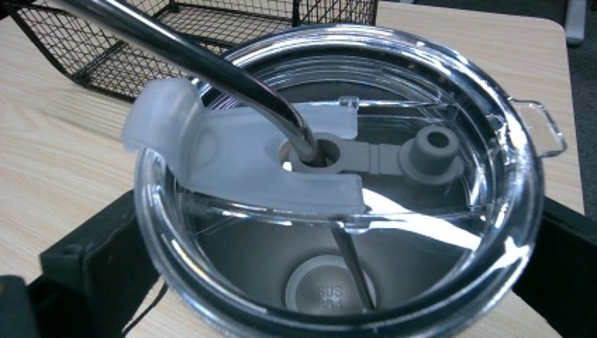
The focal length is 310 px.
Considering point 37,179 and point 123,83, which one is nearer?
point 37,179

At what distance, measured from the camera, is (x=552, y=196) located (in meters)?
0.228

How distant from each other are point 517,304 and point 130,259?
222 millimetres

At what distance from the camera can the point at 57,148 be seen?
0.309m

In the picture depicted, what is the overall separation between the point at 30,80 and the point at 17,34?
149 millimetres

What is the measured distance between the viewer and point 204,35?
1.348ft

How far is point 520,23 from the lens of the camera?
0.357m

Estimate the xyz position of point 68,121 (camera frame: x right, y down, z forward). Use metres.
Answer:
(-0.252, -0.051, 0.333)

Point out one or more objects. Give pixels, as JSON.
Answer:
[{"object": "metal straw", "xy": [204, 59]}, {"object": "tumbler", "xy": [338, 176]}]

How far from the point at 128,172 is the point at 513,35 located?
0.434 metres

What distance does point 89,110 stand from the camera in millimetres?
340

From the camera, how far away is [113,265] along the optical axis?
61 mm

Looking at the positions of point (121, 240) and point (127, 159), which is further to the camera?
point (127, 159)

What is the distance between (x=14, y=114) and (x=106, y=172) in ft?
0.573

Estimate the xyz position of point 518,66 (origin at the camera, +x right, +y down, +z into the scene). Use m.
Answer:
(0.228, -0.105, 0.313)

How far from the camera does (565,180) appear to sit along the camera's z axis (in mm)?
234

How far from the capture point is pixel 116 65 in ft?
1.251

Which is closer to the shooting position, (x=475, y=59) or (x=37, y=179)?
(x=37, y=179)
